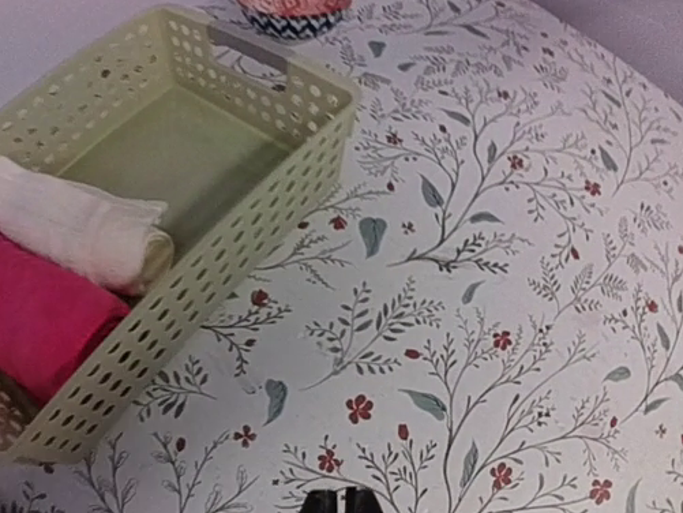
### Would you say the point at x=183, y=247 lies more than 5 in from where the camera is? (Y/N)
Y

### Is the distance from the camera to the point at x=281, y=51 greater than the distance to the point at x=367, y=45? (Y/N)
N

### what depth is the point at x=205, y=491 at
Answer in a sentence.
In this image, the depth of the point at x=205, y=491 is roughly 9.0 in.

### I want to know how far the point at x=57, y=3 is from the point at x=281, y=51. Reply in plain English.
Straight-line distance, the point at x=57, y=3 to the point at x=281, y=51: 9.9 in.

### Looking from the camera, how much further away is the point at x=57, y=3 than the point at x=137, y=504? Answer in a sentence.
The extra depth of the point at x=57, y=3 over the point at x=137, y=504 is 4.6 in.

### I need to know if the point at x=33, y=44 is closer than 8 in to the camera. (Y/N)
N

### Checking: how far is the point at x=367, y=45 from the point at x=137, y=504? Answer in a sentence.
The 3D distance between the point at x=367, y=45 and the point at x=137, y=504 comes to 17.2 in.

